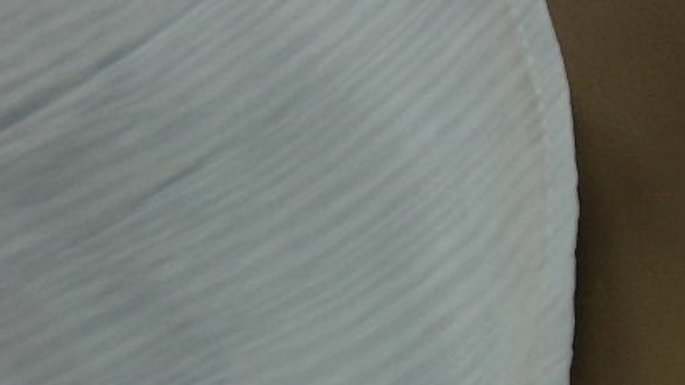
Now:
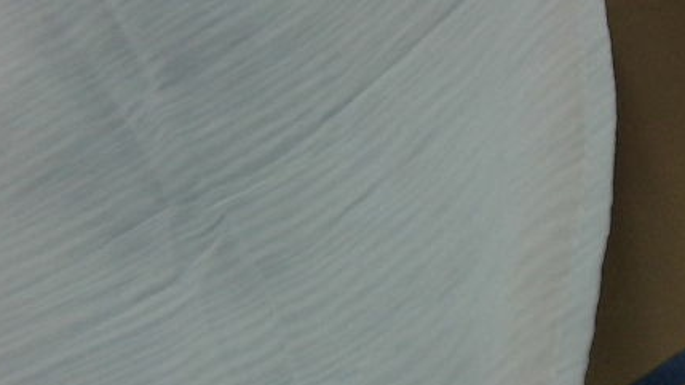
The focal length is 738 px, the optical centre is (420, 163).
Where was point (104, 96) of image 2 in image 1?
out of view
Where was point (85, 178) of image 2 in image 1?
out of view
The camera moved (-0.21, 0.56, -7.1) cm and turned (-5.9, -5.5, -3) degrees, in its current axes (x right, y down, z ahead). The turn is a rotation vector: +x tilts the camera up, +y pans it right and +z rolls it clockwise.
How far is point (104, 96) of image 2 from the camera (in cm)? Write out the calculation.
Same point in image 1: out of view, so can't triangulate
Depth by eye ≈ 26.9 cm
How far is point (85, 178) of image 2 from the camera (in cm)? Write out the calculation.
Same point in image 1: out of view, so can't triangulate
Depth by eye ≈ 27.3 cm
